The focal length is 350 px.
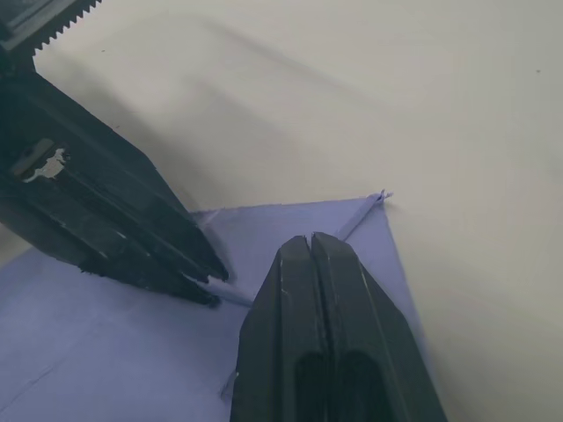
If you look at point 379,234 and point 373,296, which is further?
point 379,234

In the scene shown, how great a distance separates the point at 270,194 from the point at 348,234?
0.035 m

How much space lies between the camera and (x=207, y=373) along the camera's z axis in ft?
0.293

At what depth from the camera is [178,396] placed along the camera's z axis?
0.086 m

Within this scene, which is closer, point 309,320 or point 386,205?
point 309,320

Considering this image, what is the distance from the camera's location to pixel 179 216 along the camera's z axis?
0.093 metres

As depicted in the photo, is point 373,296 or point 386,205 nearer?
point 373,296

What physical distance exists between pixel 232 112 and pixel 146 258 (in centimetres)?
9.1

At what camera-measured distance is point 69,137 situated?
0.300ft

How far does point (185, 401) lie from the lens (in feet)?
0.279

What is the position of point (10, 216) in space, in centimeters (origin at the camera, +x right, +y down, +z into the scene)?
(-6.8, 0.2, 8.6)

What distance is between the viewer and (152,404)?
0.283ft

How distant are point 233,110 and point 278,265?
4.08 inches

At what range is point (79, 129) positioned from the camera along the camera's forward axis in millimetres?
93

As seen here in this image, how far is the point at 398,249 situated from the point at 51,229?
0.095 m

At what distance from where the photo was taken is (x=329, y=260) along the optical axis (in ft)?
0.244

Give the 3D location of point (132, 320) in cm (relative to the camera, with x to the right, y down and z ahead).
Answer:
(-4.4, 3.3, 10.1)

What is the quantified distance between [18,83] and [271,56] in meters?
0.120

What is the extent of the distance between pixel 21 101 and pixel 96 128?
20 mm

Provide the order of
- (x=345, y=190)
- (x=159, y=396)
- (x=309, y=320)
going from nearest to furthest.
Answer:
(x=309, y=320), (x=159, y=396), (x=345, y=190)

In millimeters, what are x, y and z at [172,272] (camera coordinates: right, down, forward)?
(-29, 17, 93)

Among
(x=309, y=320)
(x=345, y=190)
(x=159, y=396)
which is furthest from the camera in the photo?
(x=345, y=190)

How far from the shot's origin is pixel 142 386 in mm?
90
